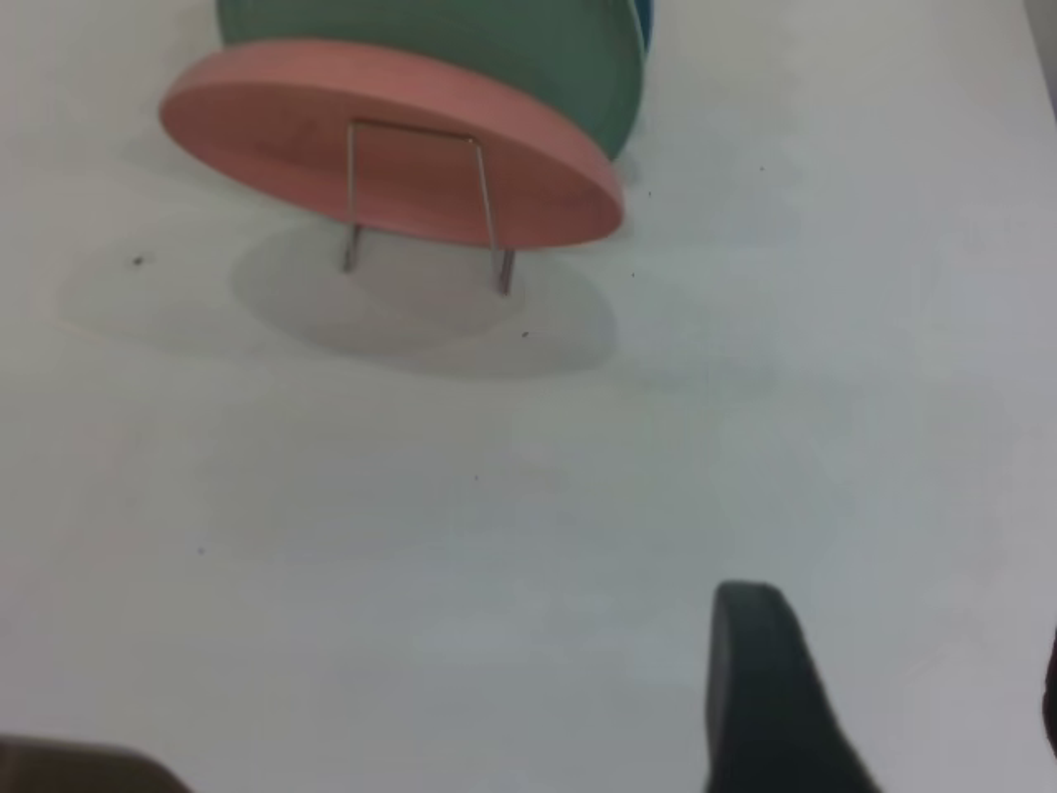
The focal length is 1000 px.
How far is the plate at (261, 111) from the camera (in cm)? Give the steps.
Actual span ≈ 18.4 cm
Edges: (170, 91), (620, 191)
Span in the image = √((620 - 170)² + (191 - 91)²) = 461 px
Distance = focal length · actual span / span in the image = 1000 · 18.4 / 461 = 39.9 cm
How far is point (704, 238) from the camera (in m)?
0.555
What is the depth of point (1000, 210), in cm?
57.1
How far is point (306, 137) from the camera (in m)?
0.467
